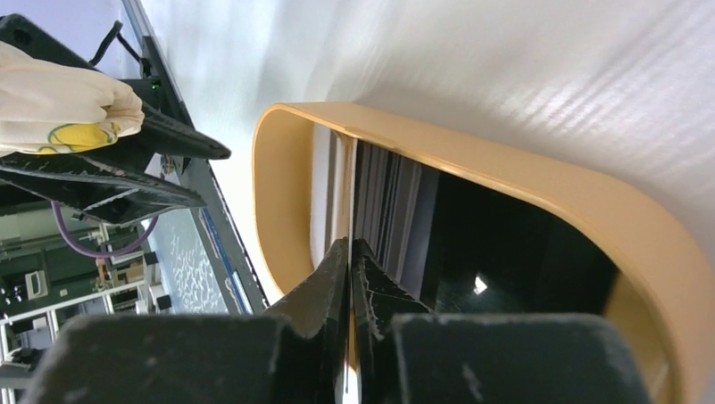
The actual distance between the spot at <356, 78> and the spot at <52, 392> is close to 181 mm.
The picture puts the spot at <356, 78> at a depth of 192 mm.
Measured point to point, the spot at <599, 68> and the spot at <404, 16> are 81 mm apart.
